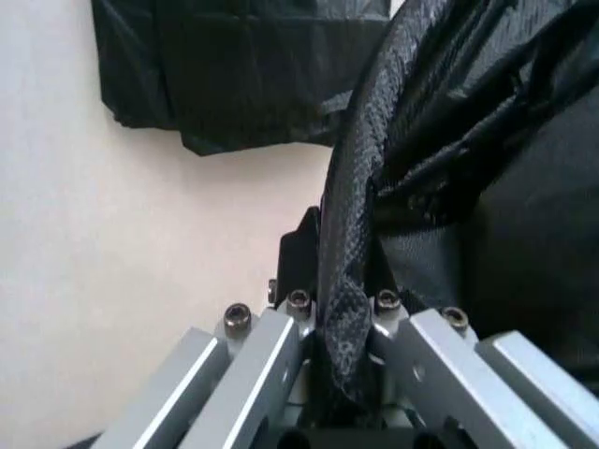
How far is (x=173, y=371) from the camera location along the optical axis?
71 millimetres

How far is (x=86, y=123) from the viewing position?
0.316 meters

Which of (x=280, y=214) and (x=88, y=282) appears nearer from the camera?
(x=88, y=282)

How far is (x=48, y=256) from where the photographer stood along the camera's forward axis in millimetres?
340

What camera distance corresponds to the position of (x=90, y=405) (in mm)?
425

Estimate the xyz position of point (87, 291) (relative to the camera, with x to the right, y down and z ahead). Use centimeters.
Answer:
(-26.2, 6.0, 37.4)

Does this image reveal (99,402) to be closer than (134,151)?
No

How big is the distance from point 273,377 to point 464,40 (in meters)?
0.125

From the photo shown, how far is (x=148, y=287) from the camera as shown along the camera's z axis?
0.413 metres

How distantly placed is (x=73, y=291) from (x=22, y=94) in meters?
0.173

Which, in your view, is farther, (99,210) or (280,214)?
(280,214)

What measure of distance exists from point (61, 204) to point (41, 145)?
0.051m

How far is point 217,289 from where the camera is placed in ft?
1.543

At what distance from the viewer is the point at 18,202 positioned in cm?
31.0

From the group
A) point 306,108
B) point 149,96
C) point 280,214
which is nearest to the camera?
point 149,96

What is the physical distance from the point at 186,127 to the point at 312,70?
0.502 feet

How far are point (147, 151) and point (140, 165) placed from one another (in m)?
0.015

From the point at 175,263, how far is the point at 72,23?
232 mm

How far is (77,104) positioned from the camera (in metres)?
0.307

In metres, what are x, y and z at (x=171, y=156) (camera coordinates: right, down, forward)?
(-0.155, -0.065, 0.372)

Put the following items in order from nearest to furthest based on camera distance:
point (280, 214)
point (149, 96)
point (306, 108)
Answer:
point (149, 96) < point (306, 108) < point (280, 214)

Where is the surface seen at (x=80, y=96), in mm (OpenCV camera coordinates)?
(-222, -100, 307)

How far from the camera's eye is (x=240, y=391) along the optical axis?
0.210 ft
